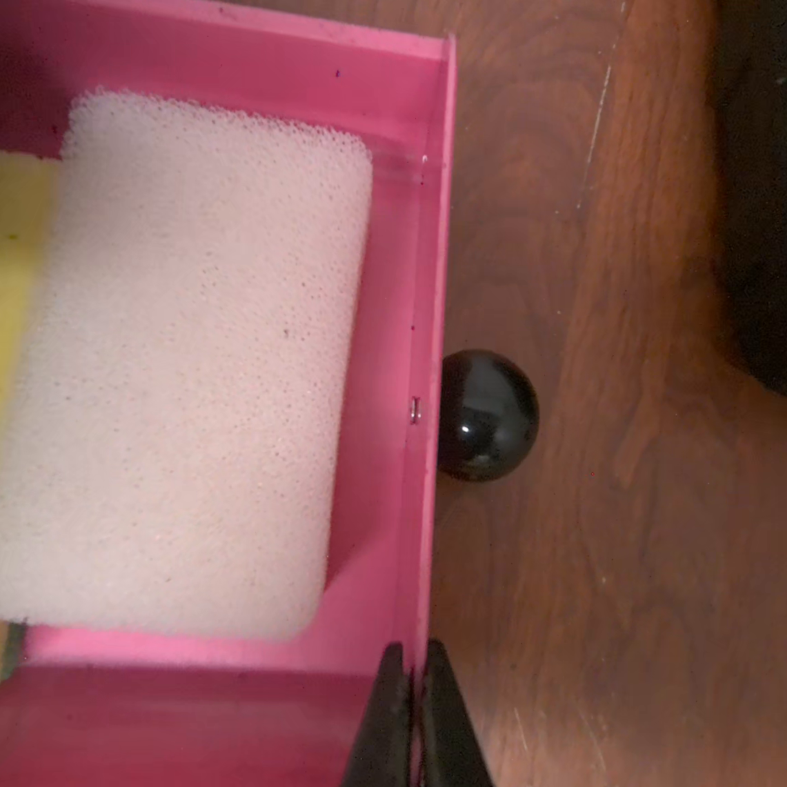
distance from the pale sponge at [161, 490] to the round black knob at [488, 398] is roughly 3 in
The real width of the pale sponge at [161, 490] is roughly 3 in.
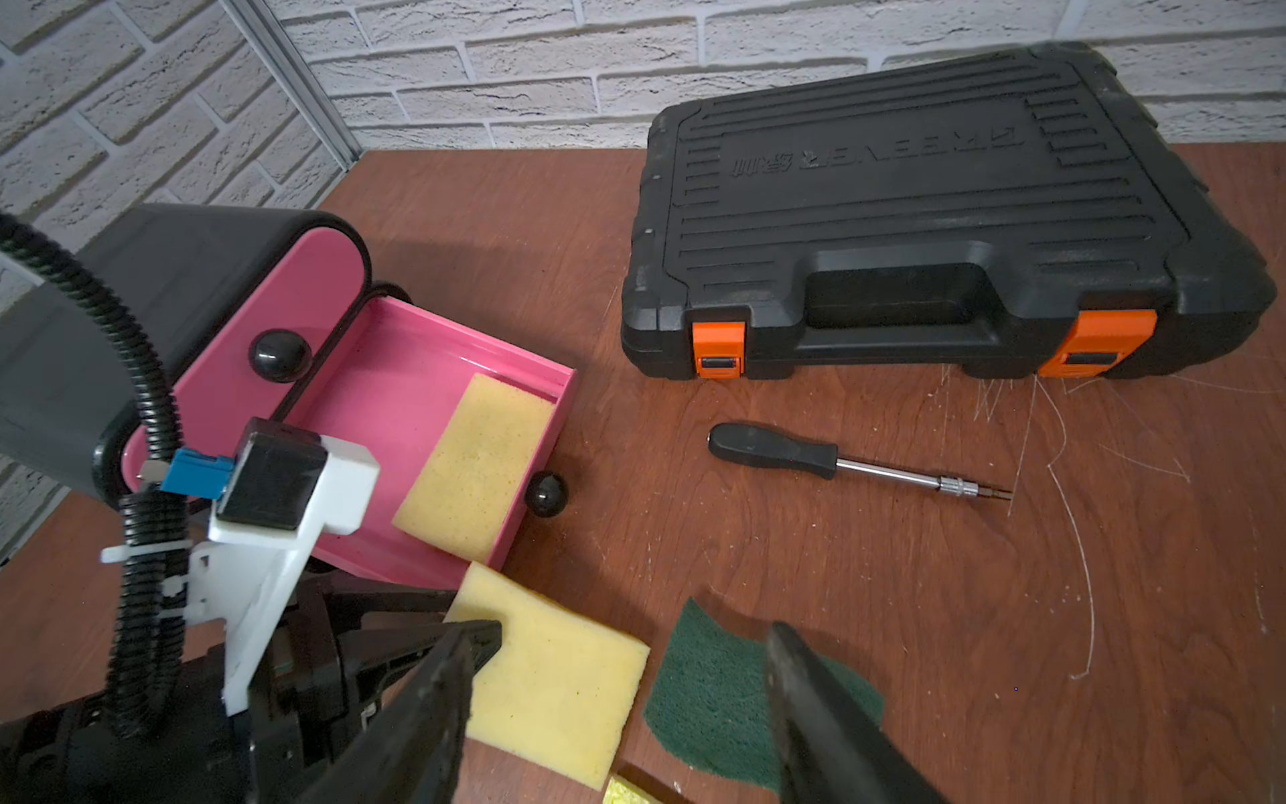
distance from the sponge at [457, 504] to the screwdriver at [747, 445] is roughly 8 in
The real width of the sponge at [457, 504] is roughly 3 in.
